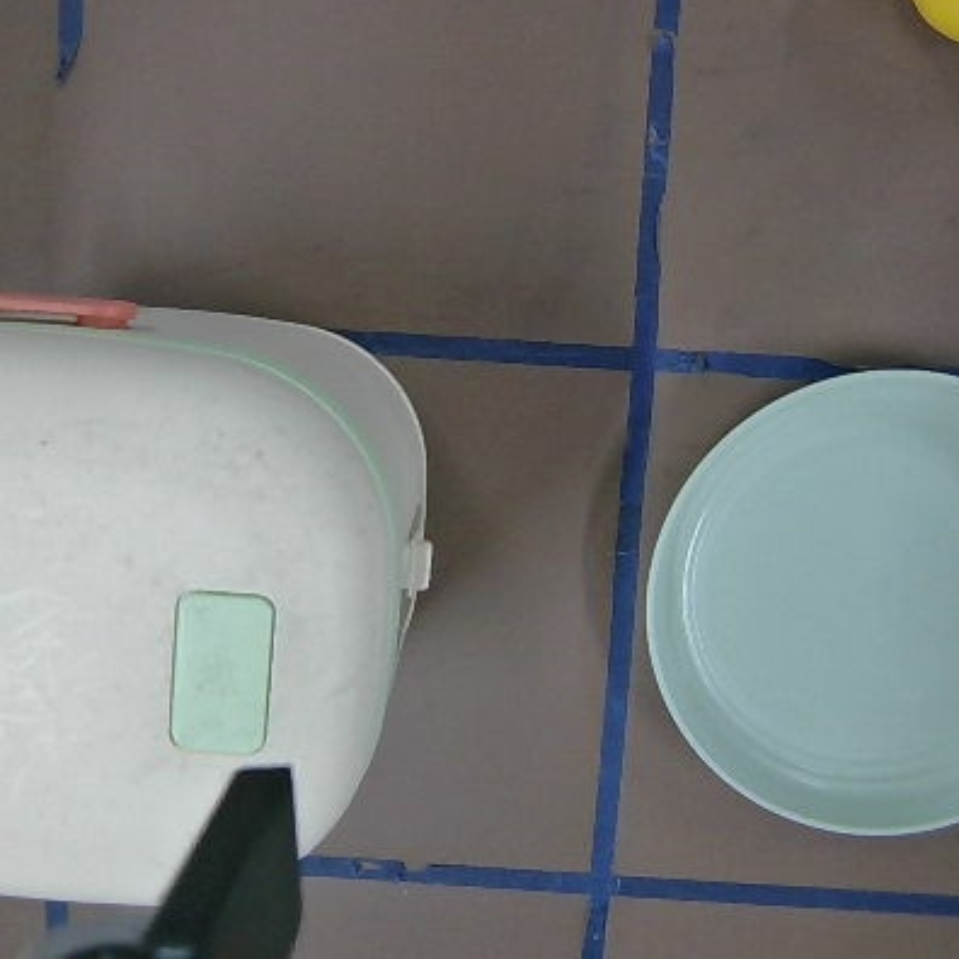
Give the horizontal offset in the image from the fingertips to the green plate at pixel <889, 570>.
Options: right by 13.5 cm | left by 13.5 cm
-> right by 13.5 cm
How far forward, along the gripper's axis, is the green plate at pixel <889, 570> from the tips of the jaws?
Options: 46.1 cm | 15.8 cm | 32.3 cm | 22.6 cm
-> 32.3 cm
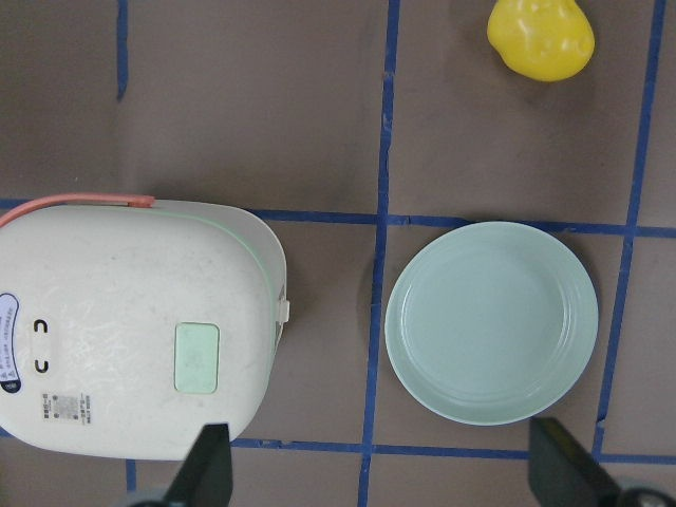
Give the horizontal offset in the image from the fingertips to the green plate at pixel <491, 319>.
Options: right by 13.6 cm | left by 13.6 cm
-> right by 13.6 cm
How far forward, along the gripper's axis, is the yellow toy fruit at pixel <543, 37> from the tips of the jaws?
Options: 42.3 cm | 26.6 cm | 16.7 cm
-> 26.6 cm
